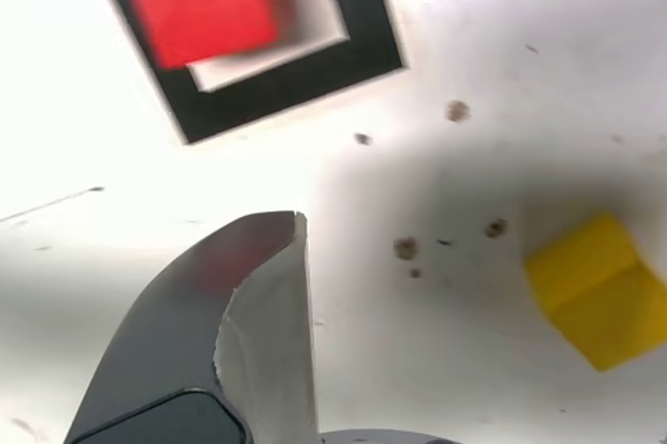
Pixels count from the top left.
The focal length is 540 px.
- Along the image's horizontal, which way should someone push the black strip at (367,56) to move it toward the yellow cube at (601,295), right or left?
(A) right (B) left
- A
- If you walked around to the far side and faced the camera, would the yellow cube at (601,295) be on your right or left relative to the black strip at (367,56)?
(A) right (B) left
- B
